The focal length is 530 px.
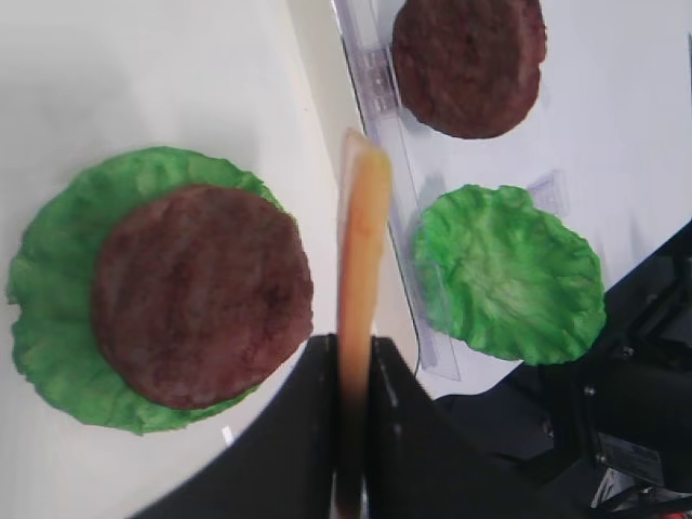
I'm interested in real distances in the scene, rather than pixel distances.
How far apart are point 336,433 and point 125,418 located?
0.515 ft

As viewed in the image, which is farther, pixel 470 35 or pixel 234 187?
pixel 470 35

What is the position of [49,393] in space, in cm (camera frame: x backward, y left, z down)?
(-19.9, 11.1, 5.8)

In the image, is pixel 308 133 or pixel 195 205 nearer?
pixel 195 205

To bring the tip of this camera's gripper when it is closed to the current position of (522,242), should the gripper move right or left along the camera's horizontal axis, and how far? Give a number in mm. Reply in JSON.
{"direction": "right", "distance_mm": 96}

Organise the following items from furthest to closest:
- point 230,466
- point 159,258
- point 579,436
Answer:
point 579,436
point 159,258
point 230,466

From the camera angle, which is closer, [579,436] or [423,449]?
[423,449]

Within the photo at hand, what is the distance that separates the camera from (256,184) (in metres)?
0.237

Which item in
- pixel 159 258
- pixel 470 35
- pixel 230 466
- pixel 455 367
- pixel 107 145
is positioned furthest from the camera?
pixel 455 367

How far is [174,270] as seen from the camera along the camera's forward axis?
7.94 inches

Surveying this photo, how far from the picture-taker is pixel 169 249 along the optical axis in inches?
7.84

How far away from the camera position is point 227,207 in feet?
0.687

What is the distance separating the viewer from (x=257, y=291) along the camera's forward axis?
0.736 feet

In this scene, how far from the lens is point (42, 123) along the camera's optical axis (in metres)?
0.210

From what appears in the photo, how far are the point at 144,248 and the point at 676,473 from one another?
0.440 metres

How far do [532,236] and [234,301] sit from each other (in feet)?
0.543

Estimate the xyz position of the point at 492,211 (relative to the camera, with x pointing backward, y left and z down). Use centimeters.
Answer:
(-29.8, -8.2, -1.4)

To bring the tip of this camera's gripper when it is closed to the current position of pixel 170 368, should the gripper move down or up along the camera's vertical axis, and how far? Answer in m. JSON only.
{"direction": "down", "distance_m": 0.023}

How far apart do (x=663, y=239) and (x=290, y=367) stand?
1.418 ft

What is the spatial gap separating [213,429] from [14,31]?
0.627 feet

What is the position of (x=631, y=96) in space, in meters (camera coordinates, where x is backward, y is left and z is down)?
(-0.474, -0.253, -0.123)

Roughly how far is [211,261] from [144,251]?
0.026m

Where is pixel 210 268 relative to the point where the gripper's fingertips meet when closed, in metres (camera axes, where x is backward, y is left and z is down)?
(-0.089, 0.055, -0.015)

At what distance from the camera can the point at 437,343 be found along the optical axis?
1.065 ft

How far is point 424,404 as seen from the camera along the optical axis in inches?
3.40

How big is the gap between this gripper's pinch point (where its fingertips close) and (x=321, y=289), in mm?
171

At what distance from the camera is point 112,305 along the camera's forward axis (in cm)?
19.2
